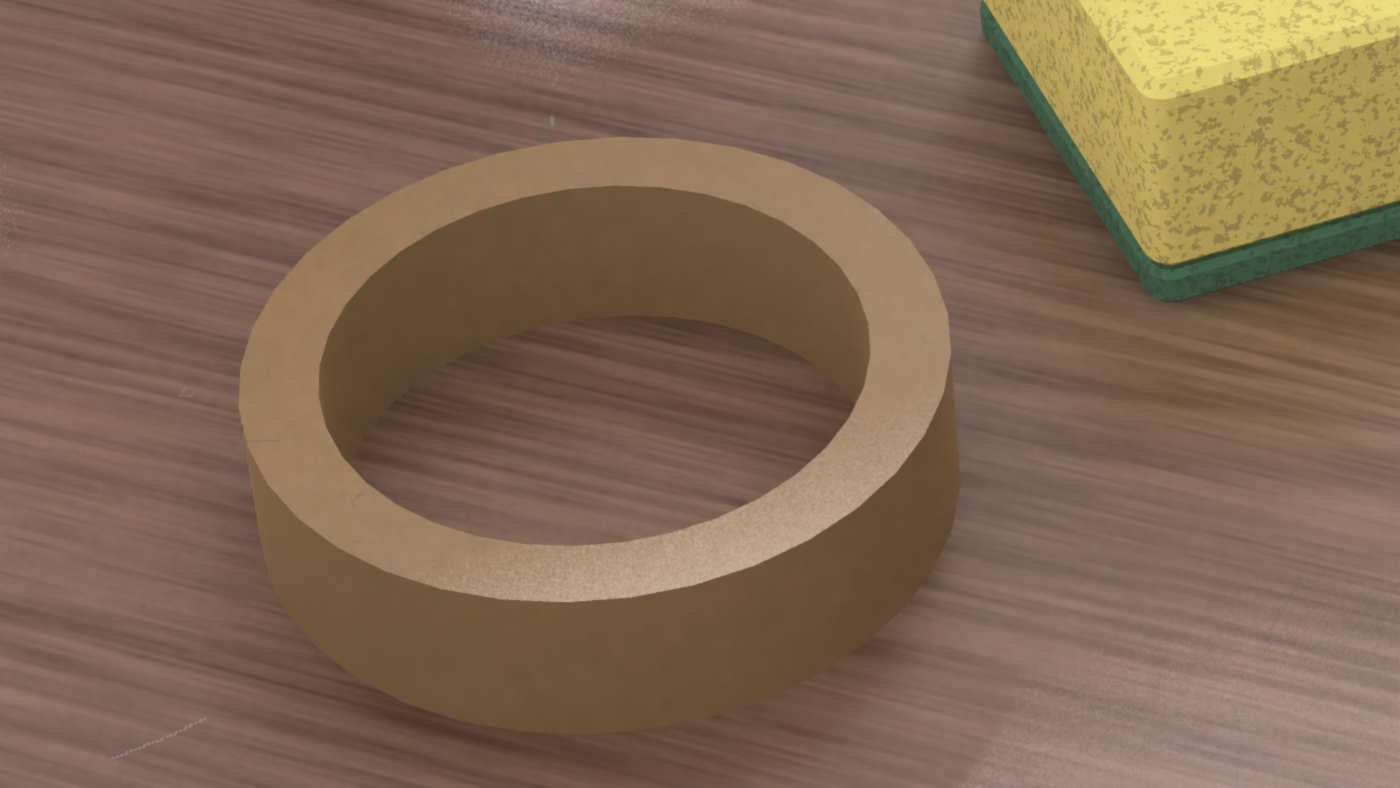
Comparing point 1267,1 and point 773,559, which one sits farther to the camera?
point 1267,1

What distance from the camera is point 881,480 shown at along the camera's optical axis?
0.89m

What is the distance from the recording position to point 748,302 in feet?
3.10

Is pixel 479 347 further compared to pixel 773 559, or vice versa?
pixel 479 347

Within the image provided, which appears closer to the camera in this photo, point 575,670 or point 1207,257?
point 575,670

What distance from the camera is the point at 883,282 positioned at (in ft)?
3.01

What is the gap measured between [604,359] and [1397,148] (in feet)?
0.38

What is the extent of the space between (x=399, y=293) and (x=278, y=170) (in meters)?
0.06

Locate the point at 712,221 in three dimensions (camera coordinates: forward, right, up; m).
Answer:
(0.937, 0.002, 0.024)

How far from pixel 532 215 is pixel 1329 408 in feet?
0.38

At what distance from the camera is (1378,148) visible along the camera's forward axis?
93.9cm

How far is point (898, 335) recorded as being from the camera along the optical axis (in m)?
0.91

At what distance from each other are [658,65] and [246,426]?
0.12 metres

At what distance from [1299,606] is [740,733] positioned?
3.07 inches

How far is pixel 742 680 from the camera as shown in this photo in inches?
34.90

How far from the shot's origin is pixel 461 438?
0.94 m

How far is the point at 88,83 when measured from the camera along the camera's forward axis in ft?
3.30

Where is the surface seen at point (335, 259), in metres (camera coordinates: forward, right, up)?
(0.930, -0.051, 0.019)

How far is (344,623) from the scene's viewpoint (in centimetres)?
89.4

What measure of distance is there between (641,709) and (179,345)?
11.0cm

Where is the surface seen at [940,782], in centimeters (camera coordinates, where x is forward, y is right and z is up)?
(87.5, 3.2, -5.1)
